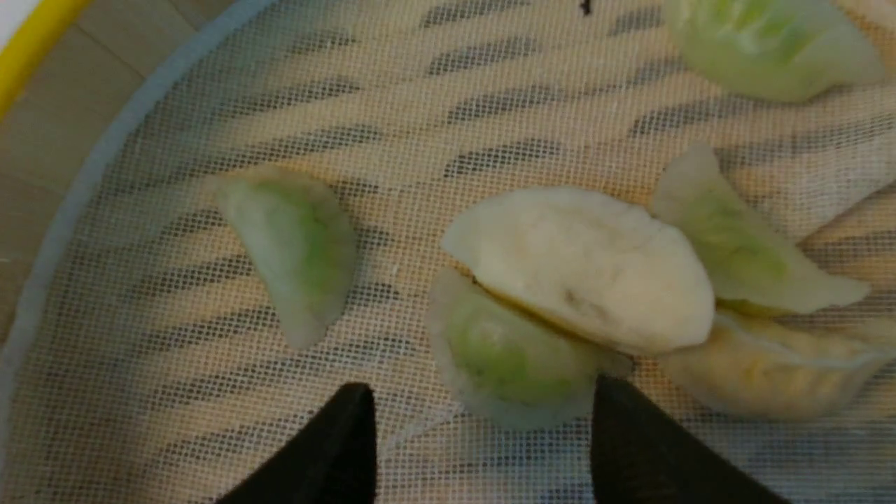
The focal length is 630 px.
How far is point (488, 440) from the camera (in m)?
0.14
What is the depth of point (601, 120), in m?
0.15
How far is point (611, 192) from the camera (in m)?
0.15
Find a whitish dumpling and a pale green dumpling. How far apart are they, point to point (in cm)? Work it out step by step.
Whitish dumpling: at (588, 269), depth ≈ 13.0 cm
Pale green dumpling: at (504, 357), depth ≈ 13.4 cm
Gap in the image plane ≈ 2.5 cm
Depth gap = 13.4 - 13.0 = 0.4 cm
Distance = √(gap in the image plane² + depth gap²) = √(2.5² + 0.4²) = 2.5 cm
